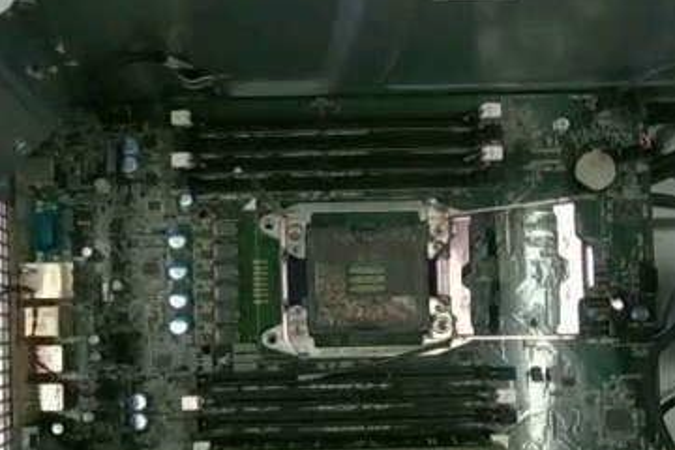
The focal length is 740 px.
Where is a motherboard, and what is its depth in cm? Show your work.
Position in the image: (295, 299)
Opposite edges: (19, 384), (638, 377)
Size in the image = √((638 − 19)² + (384 − 377)²) = 619 px
Real size ≈ 29.9 cm
Depth = focal length × real size ÷ size in the image = 740 × 29.9 ÷ 619 = 35.7 cm
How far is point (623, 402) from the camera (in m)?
0.364
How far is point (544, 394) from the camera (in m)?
0.364
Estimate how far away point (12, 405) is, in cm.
32.8
